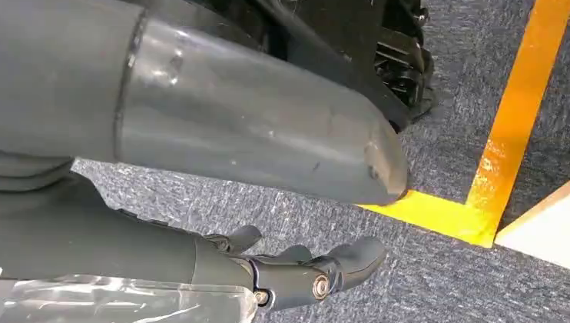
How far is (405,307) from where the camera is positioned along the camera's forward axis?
0.588m

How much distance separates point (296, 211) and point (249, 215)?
0.378ft

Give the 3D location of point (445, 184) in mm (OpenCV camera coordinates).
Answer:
(309, 45, 627)

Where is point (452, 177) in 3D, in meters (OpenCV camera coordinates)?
(0.322, 0.030, 0.627)

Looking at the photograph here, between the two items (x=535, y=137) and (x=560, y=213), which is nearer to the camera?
(x=560, y=213)

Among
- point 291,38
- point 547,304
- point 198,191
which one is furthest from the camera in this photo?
point 198,191

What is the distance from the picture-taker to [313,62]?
21.3 cm

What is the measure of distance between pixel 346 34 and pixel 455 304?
0.541 m

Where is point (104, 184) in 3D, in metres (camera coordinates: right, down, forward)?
(-0.527, 0.066, 0.985)

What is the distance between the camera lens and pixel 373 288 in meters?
0.622

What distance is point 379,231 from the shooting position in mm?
653

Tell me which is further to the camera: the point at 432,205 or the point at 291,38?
the point at 432,205

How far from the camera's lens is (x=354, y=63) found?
0.218 metres

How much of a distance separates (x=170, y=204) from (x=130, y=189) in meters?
0.155

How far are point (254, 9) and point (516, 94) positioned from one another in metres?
0.660

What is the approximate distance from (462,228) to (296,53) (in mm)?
533

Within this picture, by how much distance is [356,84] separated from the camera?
0.234 metres

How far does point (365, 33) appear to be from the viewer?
0.226 meters

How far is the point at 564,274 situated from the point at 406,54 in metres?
0.513

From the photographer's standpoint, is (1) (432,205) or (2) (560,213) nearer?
(2) (560,213)

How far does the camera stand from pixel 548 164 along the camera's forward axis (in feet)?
1.866

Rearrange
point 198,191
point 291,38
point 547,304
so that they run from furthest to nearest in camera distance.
point 198,191 > point 547,304 > point 291,38

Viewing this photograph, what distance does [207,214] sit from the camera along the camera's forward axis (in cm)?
81.5
